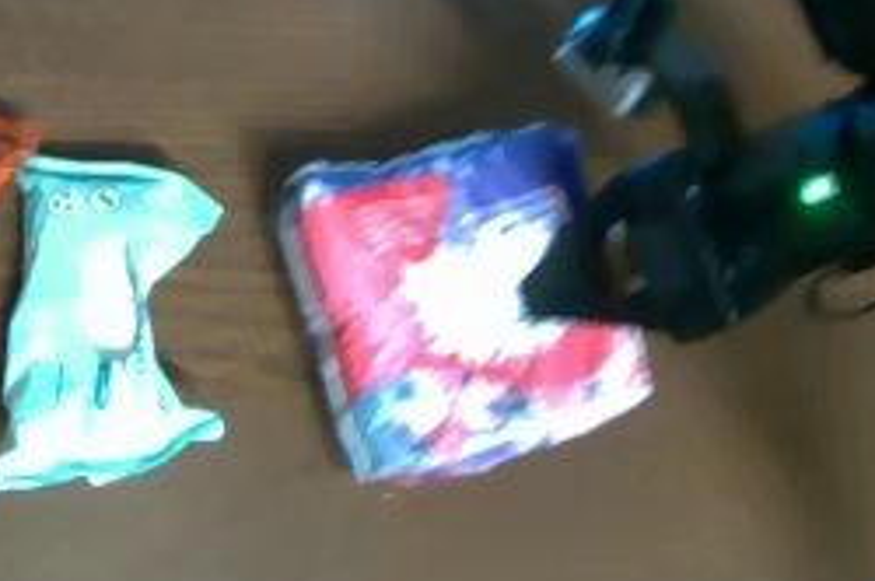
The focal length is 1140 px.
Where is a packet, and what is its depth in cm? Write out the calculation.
Location: (120, 218)
Opposite edges: (103, 479), (128, 165)
Apparent size = sqrt((128 - 103)^2 + (479 - 165)^2) = 315 px
Physical size ≈ 11.4 cm
Depth = focal length * physical size / apparent size = 1140 * 11.4 / 315 = 41.3 cm
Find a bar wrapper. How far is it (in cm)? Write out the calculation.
Location: (470, 383)
Opposite edges: (420, 154), (511, 456)
Apparent size = sqrt((511 - 420)^2 + (456 - 154)^2) = 315 px
Physical size ≈ 12.5 cm
Depth = focal length * physical size / apparent size = 1140 * 12.5 / 315 = 45.2 cm
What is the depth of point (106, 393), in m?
0.396
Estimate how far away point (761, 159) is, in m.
0.398
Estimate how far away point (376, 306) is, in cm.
43.3
